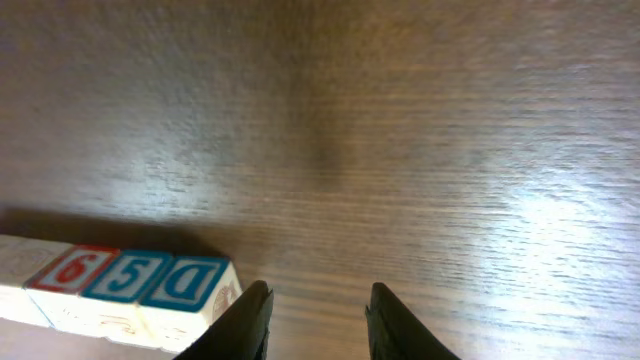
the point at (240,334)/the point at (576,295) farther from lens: point at (576,295)
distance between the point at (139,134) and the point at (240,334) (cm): 9
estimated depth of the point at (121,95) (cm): 11
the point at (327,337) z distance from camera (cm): 16
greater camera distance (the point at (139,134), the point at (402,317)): point at (139,134)
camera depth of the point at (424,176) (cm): 10
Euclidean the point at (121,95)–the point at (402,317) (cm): 11
